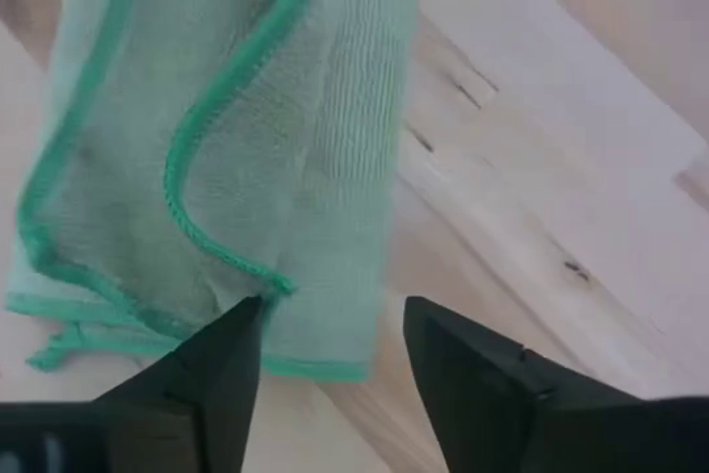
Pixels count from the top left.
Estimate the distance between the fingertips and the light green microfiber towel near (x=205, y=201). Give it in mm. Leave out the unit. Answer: 76
